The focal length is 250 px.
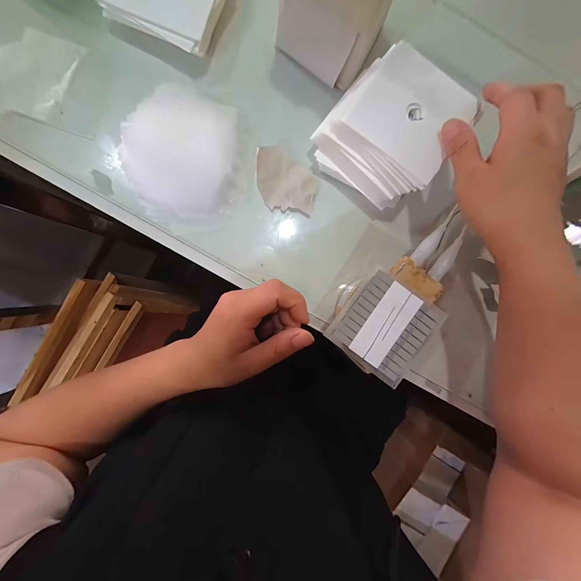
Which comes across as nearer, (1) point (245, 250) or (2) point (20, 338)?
(1) point (245, 250)

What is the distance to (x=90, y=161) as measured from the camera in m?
0.272

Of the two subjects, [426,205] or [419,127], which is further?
[426,205]

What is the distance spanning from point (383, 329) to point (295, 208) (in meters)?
0.161

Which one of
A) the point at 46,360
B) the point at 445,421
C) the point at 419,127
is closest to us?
the point at 419,127

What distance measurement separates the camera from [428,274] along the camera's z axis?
0.258 m

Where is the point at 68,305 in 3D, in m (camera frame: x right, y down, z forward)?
(-0.475, 0.032, 0.535)

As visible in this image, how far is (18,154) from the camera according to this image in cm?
26.3

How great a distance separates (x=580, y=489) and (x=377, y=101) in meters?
0.354

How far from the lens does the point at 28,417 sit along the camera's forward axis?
23.4 cm

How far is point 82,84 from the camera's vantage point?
0.266 metres

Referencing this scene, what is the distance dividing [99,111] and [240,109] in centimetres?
15.2

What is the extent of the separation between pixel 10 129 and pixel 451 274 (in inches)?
19.97

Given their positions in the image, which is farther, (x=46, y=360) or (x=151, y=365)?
(x=46, y=360)

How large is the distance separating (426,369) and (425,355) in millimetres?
18

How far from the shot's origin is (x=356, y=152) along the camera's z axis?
0.789ft

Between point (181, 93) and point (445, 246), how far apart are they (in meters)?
0.327

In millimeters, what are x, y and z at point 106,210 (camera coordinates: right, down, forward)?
(-203, -89, 275)

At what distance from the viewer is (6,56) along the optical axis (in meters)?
0.247

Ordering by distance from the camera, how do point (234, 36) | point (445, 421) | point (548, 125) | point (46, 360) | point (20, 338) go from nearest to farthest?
point (548, 125) < point (234, 36) < point (46, 360) < point (20, 338) < point (445, 421)

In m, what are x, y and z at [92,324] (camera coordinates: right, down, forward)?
(-0.426, 0.072, 0.535)

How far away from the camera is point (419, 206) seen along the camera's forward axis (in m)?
0.297

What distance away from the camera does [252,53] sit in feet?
0.931
